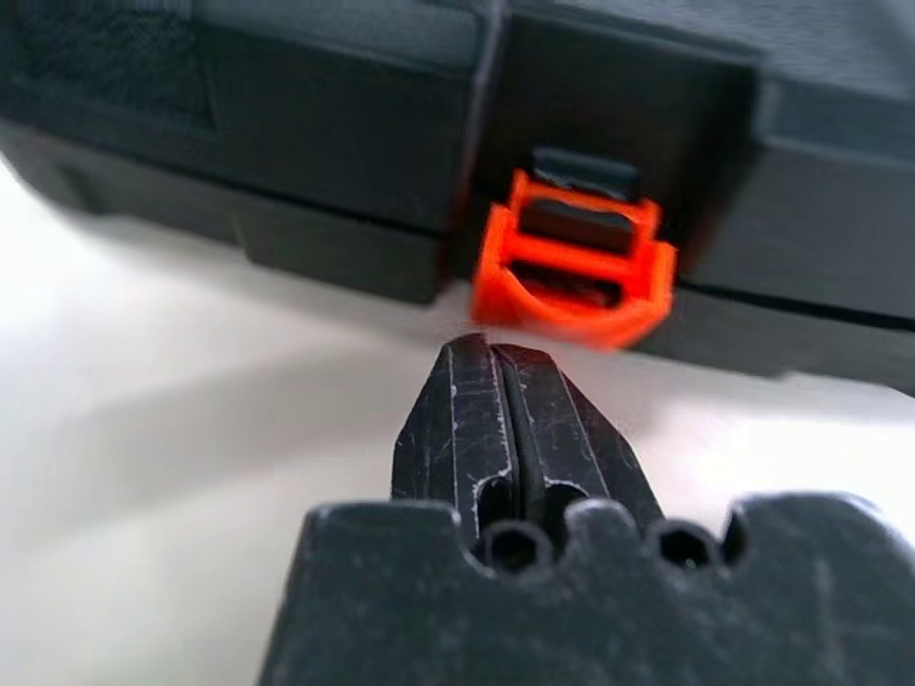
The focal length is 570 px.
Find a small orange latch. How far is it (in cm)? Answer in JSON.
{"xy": [602, 299], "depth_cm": 9.5}
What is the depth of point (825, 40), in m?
0.076
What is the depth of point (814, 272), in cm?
8.8
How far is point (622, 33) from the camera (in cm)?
7.1
